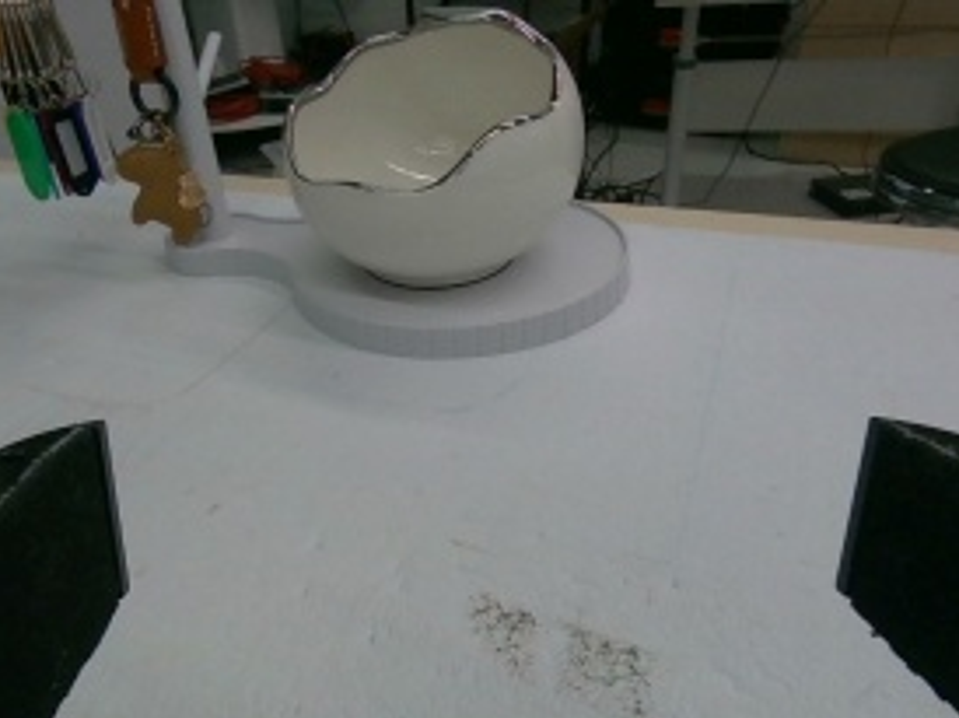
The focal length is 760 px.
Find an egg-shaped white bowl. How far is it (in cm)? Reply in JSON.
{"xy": [439, 131], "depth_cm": 38.4}
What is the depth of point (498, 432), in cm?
28.1
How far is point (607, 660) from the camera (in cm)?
19.8
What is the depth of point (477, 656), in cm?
20.3
